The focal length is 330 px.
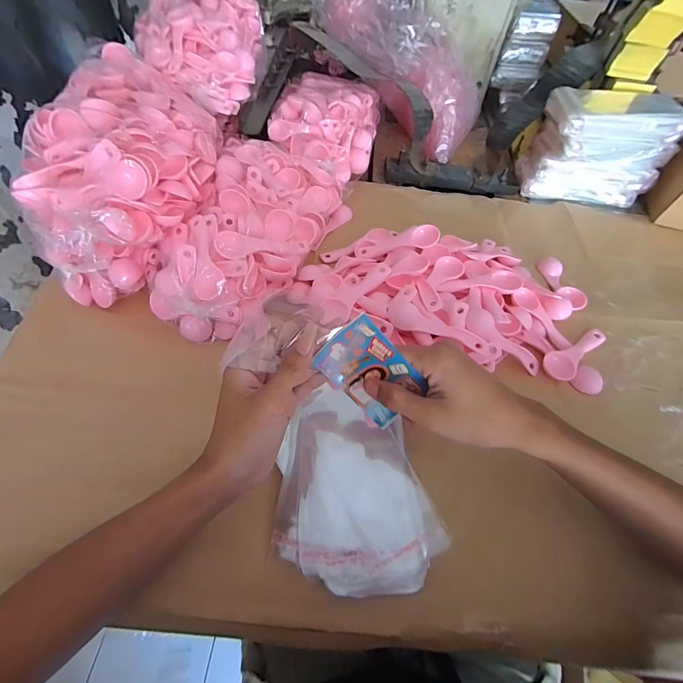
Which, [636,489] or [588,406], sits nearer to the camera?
[636,489]

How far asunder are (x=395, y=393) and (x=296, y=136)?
458 millimetres

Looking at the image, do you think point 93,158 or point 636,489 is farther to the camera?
point 93,158

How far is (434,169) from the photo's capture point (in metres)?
0.59

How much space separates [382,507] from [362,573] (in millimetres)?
51

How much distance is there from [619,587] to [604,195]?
23.27 inches

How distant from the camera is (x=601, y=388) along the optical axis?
14.93 inches

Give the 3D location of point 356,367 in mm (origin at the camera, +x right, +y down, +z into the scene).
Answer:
(12, 22, 274)

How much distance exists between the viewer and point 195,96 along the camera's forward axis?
0.48 meters

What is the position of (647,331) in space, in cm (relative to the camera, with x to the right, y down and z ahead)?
(40.7, -1.4, 43.7)

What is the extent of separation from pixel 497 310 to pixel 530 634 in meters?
0.32

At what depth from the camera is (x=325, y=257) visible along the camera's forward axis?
473 mm

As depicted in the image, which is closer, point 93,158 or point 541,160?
point 93,158

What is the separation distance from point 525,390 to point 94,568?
0.44m

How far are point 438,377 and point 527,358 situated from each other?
209 millimetres

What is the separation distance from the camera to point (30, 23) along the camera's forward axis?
815 mm

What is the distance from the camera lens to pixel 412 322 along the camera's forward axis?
363 millimetres

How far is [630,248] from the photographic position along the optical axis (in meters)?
0.54

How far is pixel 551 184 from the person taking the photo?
56.5 cm

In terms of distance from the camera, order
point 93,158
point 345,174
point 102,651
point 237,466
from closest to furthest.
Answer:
point 237,466
point 93,158
point 345,174
point 102,651

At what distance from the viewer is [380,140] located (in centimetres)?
66.6

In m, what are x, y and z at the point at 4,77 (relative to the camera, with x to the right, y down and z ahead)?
(-0.785, -0.615, 0.765)

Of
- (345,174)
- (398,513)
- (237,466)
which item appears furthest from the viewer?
(345,174)
